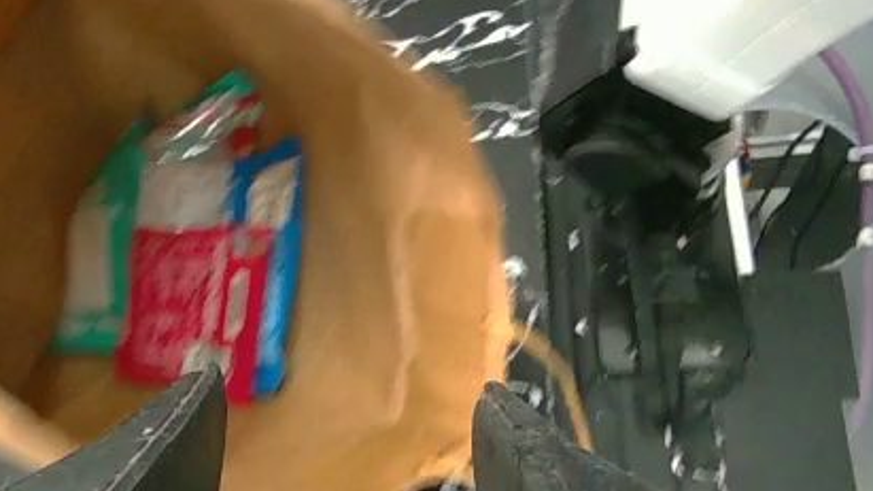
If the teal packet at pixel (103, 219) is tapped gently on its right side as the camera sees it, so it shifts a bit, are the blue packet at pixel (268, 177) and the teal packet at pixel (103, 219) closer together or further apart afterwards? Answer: further apart
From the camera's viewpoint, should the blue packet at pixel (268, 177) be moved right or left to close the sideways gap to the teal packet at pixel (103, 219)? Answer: left
